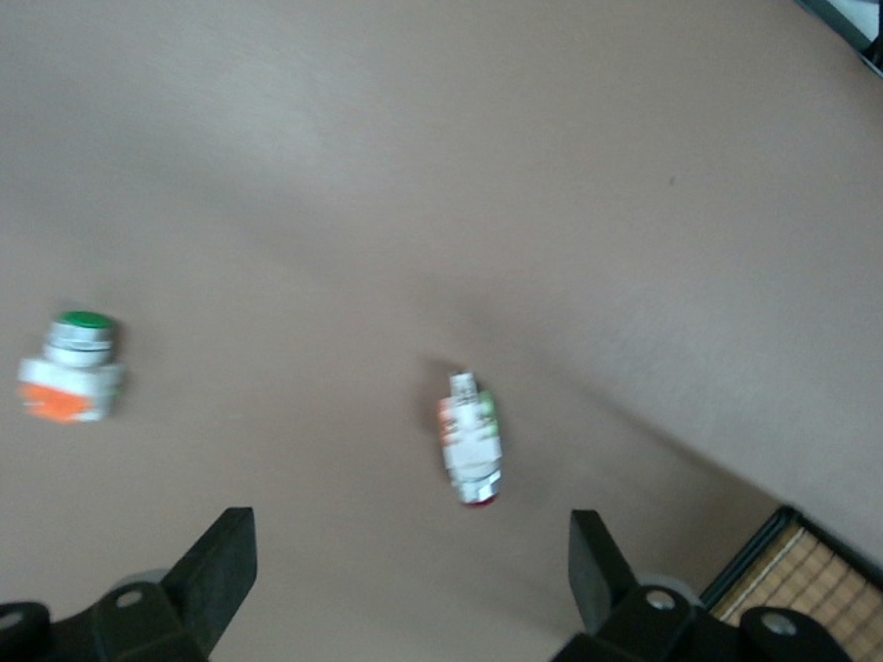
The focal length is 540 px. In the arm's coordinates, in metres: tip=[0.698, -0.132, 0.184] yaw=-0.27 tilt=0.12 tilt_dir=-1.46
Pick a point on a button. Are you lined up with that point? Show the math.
Button: at (471, 440)
Spot straight below the gripper: (417, 376)
Offset right in the image ≈ 0.031 m
Offset up in the image ≈ -0.031 m
Image right, in the arm's axes = (cos(yaw), sin(yaw)) = (cos(-0.27), sin(-0.27)) = (0.964, -0.267)
Image up, in the arm's axes = (-sin(yaw), cos(yaw)) = (0.267, 0.964)
Move = offset right × image right + offset up × image up = 0.031 × (0.964, -0.267) + (-0.031) × (0.267, 0.964) = (0.022, -0.038) m
Target = tip + move = (0.698, -0.132) + (0.022, -0.038) = (0.720, -0.170) m
Length of the move = √(0.022² + (-0.038)²) = 0.044 m
Lined up (within 0.02 m)? 0.044 ≥ 0.02, so no
